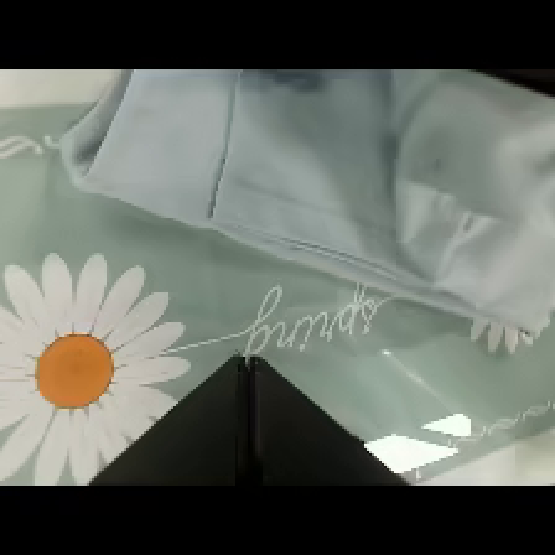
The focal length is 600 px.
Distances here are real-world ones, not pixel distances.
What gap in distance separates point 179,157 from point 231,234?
0.163ft

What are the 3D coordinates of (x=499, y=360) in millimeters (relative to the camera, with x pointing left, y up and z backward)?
(-175, -53, -432)

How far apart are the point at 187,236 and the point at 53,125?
0.085 meters

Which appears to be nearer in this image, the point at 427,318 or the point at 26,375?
the point at 26,375

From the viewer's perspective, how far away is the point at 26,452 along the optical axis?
28.4cm

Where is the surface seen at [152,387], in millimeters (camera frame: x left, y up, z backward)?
(56, -53, -312)

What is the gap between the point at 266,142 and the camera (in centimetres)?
32.7

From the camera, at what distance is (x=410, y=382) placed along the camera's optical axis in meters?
0.393

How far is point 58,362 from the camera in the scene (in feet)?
0.947

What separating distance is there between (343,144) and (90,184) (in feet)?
0.478

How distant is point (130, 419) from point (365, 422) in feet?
0.501

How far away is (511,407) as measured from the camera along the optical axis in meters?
0.441

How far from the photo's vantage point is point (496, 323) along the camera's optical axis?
1.401 feet

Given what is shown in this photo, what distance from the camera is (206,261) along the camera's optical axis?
12.68 inches

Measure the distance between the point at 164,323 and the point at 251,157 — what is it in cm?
10.2

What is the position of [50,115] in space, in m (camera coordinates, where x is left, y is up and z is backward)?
(0.099, 0.082, -0.283)

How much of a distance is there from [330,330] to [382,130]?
0.123 metres

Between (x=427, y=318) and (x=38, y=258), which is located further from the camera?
(x=427, y=318)

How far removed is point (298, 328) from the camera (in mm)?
351

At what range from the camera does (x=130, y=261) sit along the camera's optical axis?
30.3cm
